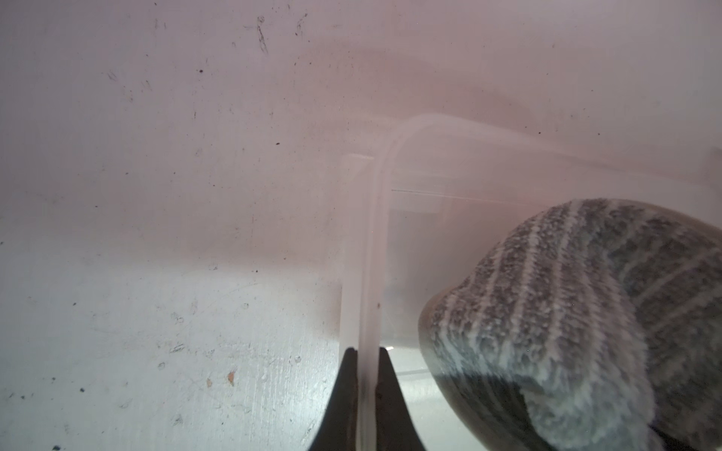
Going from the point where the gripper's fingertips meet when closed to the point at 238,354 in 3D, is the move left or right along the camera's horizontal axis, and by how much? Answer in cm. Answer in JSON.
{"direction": "left", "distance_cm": 7.5}

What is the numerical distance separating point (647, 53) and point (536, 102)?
5.08 inches

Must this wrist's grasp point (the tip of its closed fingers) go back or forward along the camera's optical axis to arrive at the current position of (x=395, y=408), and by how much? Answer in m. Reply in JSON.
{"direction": "back", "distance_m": 0.029}

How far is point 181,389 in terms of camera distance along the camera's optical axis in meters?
0.15

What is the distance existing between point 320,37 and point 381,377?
0.18 metres

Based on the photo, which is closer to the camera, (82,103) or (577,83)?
(82,103)

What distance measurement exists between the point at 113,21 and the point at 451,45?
213mm

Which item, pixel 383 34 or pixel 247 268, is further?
pixel 383 34

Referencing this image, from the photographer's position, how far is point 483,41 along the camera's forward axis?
7.51 inches

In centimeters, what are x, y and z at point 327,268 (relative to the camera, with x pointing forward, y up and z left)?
(16.3, -2.8, 2.3)

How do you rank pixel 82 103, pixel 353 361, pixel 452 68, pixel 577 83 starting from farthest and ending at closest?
pixel 577 83
pixel 452 68
pixel 82 103
pixel 353 361

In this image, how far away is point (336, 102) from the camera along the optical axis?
167mm

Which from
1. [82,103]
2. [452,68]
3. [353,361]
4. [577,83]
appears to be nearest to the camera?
[353,361]

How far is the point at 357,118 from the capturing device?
16.9cm

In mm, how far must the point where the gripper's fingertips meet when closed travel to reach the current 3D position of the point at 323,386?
86

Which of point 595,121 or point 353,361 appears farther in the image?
point 595,121

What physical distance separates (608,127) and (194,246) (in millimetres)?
323

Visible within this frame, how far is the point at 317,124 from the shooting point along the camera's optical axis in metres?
0.16

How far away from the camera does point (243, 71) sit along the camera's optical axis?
157 mm

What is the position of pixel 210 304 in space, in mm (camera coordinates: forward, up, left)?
(150, -46, 90)

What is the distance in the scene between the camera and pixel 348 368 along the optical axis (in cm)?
8.2

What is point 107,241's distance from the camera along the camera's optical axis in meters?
0.14

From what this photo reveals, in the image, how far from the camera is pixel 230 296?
0.498ft

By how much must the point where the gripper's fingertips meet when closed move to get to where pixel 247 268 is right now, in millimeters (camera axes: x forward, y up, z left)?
(59, 24, 70)

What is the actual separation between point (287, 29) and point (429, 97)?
10.3cm

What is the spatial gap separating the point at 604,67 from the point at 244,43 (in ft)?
0.93

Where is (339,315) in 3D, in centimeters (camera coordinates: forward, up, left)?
(16.5, -5.7, 1.5)
